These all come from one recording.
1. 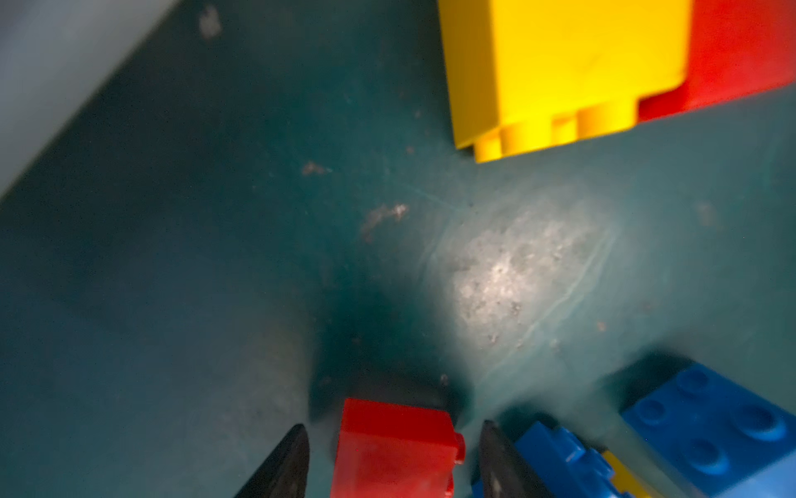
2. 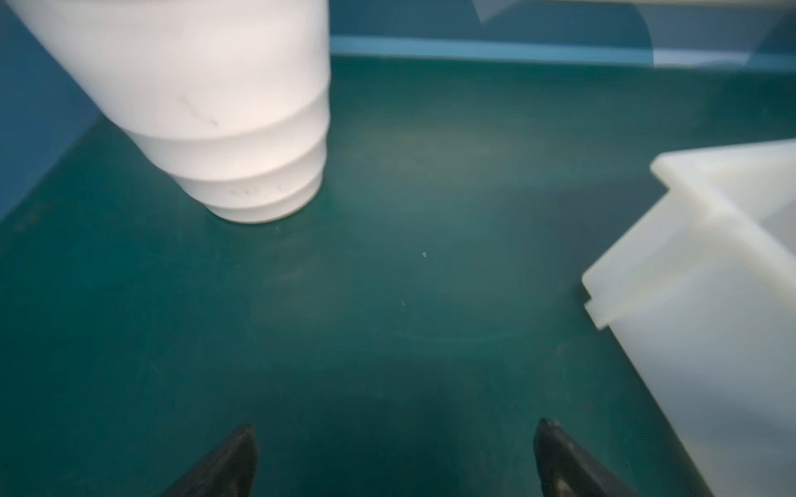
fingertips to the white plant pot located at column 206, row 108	3 inches to the left / 4 inches up / 3 inches forward
